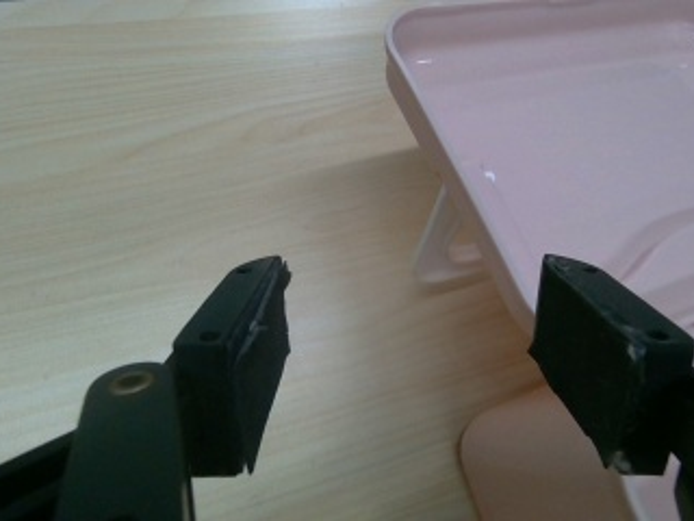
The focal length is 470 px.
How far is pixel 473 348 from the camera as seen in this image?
25.9cm

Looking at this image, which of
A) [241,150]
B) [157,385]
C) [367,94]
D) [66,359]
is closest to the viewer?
[157,385]

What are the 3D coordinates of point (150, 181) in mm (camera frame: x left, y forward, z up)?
(105, 256, 42)

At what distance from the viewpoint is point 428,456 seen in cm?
23.5

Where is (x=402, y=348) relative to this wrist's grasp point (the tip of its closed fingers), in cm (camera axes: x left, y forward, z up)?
(-1.5, 13.8, -3.9)

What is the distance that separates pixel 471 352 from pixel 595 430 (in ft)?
0.602

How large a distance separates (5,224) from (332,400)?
182 mm

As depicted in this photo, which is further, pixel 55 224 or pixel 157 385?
pixel 55 224

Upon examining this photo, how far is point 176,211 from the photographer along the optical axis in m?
0.253

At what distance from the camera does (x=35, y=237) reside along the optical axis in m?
0.236

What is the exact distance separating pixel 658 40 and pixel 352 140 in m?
0.179

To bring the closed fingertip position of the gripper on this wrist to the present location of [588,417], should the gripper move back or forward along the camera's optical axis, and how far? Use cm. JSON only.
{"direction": "back", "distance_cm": 3.4}

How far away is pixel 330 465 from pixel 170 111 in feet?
0.691

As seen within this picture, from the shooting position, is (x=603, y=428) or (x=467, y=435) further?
(x=467, y=435)

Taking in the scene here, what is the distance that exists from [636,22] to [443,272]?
0.554 feet

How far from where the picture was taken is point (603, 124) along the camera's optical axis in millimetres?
225

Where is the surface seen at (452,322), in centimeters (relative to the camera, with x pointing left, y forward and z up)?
(-5.9, 26.1, -3.5)

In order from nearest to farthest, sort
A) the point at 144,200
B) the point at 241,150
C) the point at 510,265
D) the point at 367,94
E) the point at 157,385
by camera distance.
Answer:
the point at 157,385 < the point at 510,265 < the point at 144,200 < the point at 241,150 < the point at 367,94

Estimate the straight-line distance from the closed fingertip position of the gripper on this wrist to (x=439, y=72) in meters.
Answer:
0.145

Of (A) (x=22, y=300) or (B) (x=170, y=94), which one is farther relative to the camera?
(B) (x=170, y=94)

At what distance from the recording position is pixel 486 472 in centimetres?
21.1

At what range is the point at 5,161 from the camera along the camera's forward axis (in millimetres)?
245

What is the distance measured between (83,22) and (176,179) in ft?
0.379

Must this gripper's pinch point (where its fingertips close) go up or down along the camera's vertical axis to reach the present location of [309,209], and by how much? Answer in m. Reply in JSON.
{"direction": "up", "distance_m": 0.036}

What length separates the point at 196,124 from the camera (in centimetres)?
27.3

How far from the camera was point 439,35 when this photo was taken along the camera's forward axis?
211mm

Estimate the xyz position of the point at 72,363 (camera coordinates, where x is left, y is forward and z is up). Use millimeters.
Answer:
(125, 220, -47)
